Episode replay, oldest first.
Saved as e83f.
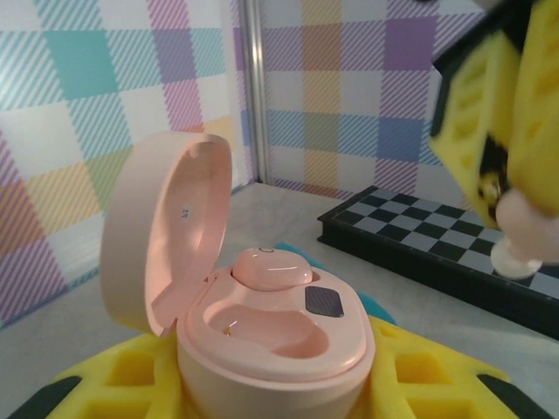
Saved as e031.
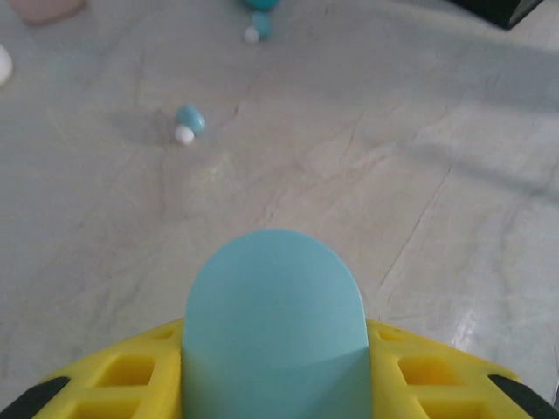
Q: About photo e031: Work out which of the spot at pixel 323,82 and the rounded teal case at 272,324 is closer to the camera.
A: the rounded teal case at 272,324
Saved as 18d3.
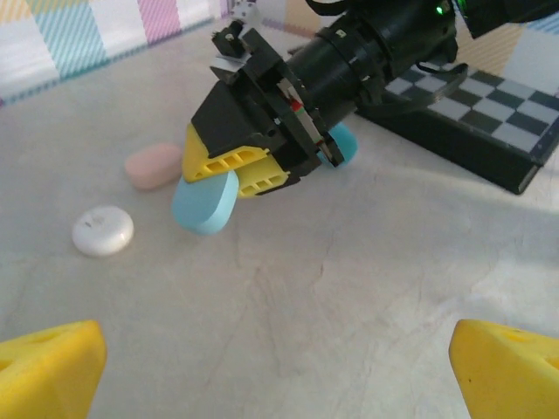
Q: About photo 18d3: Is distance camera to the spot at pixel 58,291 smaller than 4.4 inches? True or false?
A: false
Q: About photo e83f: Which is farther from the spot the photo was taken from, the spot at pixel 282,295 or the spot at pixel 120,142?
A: the spot at pixel 120,142
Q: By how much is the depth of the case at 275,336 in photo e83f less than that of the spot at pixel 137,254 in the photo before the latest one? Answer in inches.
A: 4.9 inches
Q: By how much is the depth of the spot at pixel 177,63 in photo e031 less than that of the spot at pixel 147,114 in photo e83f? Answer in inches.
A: 13.0 inches
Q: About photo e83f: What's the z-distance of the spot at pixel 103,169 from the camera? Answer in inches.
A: around 21.5 inches
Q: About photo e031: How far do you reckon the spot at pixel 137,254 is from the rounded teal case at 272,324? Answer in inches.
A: around 5.8 inches
